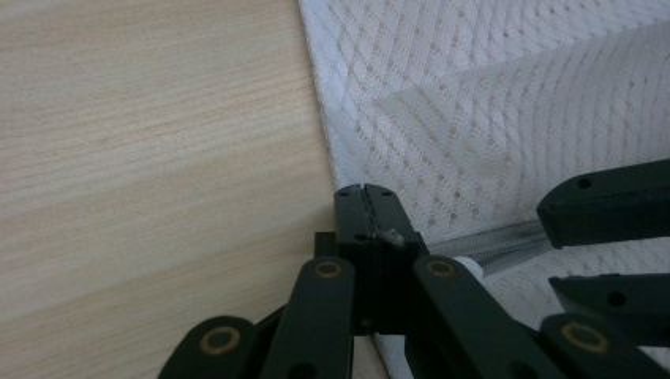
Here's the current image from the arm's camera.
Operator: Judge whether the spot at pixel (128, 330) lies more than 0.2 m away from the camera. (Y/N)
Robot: N
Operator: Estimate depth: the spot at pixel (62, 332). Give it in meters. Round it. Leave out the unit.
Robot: 0.10
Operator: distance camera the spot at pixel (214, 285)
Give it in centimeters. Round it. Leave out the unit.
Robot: 11
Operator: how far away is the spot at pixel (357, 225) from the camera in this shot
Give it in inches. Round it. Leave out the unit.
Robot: 3
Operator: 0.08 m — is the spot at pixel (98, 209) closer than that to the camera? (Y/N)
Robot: N
